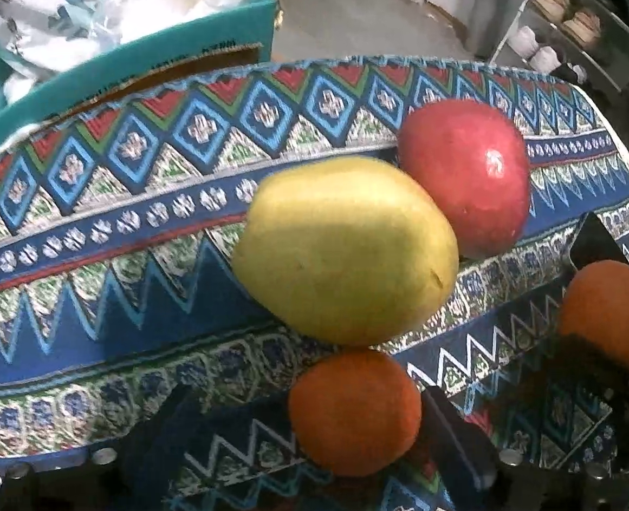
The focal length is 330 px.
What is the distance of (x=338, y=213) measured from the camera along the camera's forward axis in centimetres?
9.4

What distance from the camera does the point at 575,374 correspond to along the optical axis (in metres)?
0.10

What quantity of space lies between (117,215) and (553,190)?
11.14 inches

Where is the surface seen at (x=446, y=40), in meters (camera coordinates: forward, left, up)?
(1.041, -0.517, 0.867)

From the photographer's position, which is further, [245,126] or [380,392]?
[245,126]

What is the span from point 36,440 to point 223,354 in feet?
0.31

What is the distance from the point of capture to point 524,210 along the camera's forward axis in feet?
0.39

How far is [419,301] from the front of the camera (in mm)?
97

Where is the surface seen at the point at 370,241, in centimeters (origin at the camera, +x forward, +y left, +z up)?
(9.2, -1.6, 0.4)

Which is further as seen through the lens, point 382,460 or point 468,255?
point 468,255

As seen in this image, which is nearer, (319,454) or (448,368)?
(319,454)

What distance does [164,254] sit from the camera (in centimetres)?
13.7

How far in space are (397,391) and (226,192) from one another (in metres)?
0.11

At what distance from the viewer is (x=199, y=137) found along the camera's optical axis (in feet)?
0.51

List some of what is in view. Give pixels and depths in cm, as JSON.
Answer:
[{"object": "small tangerine", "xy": [355, 413], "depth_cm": 9.0}, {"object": "smooth pear", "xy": [344, 251], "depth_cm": 9.2}]

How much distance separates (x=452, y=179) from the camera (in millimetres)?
119

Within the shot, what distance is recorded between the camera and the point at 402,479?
0.376ft

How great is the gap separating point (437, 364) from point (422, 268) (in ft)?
0.23
